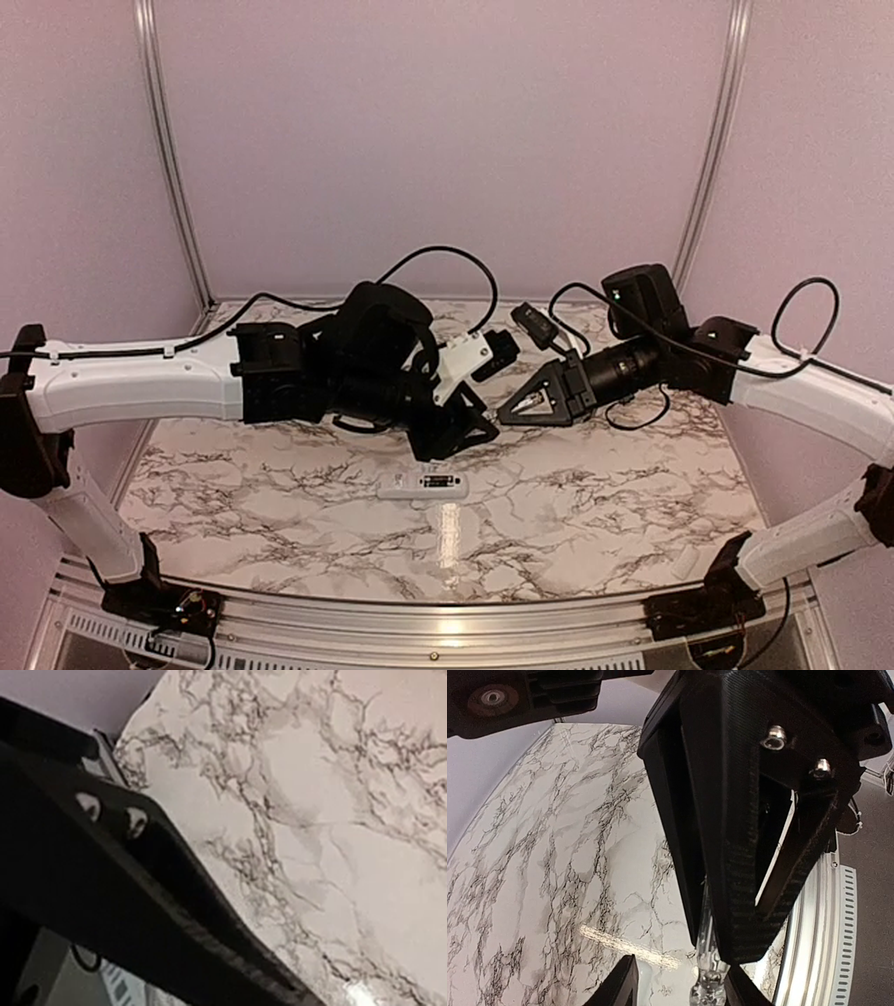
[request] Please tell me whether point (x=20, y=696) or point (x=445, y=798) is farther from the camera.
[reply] point (x=20, y=696)
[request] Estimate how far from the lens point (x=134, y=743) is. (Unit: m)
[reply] 0.681
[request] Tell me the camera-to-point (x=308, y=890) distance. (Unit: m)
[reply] 0.421
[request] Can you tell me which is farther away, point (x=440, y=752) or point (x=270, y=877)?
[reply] point (x=270, y=877)
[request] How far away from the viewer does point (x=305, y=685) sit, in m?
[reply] 0.498
